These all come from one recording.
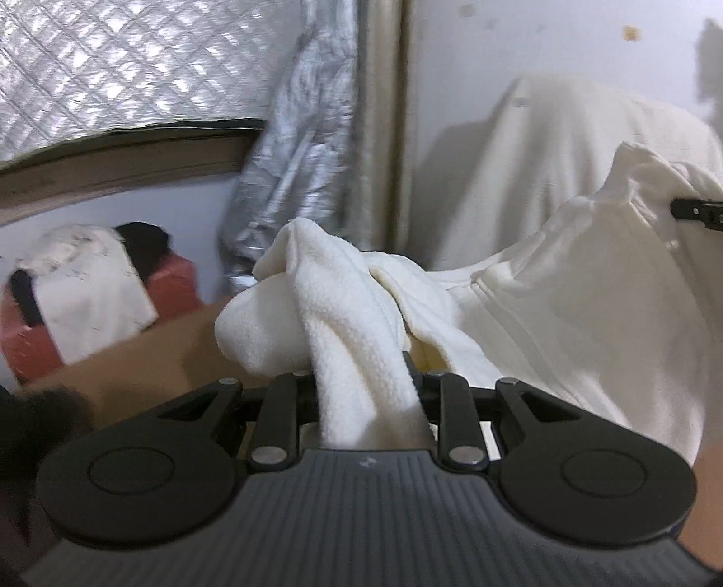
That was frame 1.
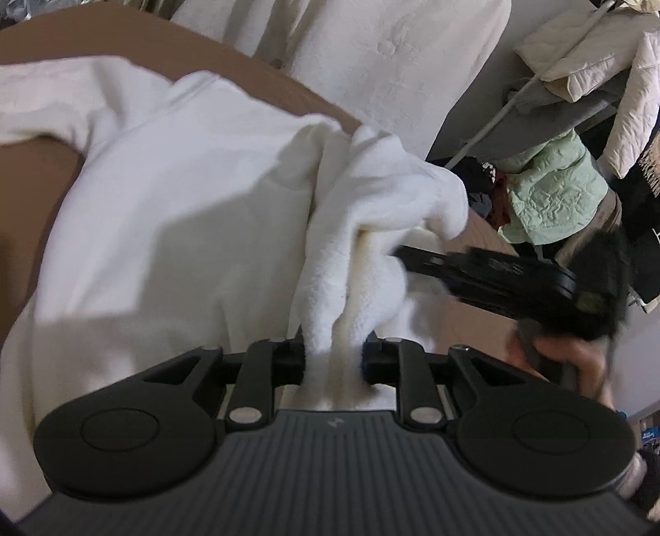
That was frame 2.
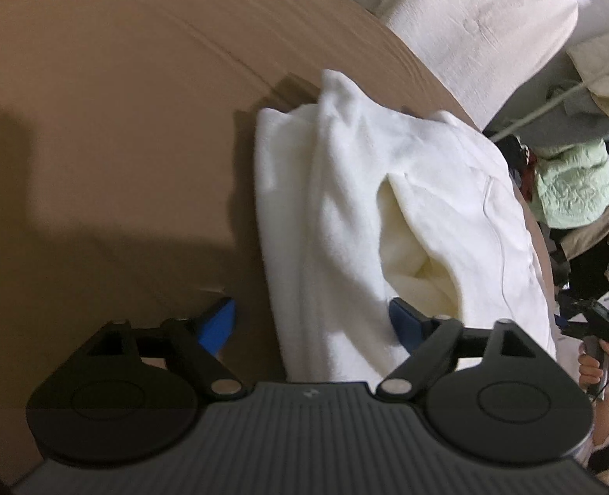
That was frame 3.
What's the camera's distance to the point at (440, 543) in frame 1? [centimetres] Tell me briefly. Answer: The point at (440, 543) in frame 1 appears at a camera distance of 4.2 centimeters.
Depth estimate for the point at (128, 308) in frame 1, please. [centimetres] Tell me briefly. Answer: In camera coordinates, the point at (128, 308) in frame 1 has a depth of 47.4 centimeters.
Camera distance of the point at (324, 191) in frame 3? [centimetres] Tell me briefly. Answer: The point at (324, 191) in frame 3 is at a depth of 15.5 centimeters.
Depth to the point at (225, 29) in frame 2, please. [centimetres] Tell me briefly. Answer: In camera coordinates, the point at (225, 29) in frame 2 has a depth of 60.0 centimeters.
